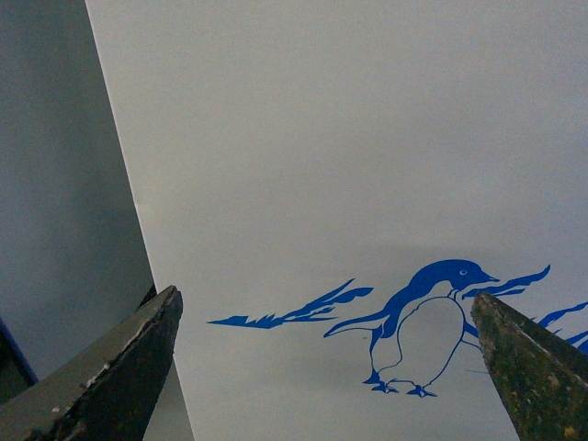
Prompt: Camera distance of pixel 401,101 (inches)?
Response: Roughly 6.8 inches

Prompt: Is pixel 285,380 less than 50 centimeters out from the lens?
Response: Yes

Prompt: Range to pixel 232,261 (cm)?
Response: Roughly 22.7 centimeters

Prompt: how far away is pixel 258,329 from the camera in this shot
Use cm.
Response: Roughly 25.1 centimeters

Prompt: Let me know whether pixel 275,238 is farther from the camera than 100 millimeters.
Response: Yes

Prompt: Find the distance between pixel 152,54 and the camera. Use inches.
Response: Roughly 6.8 inches

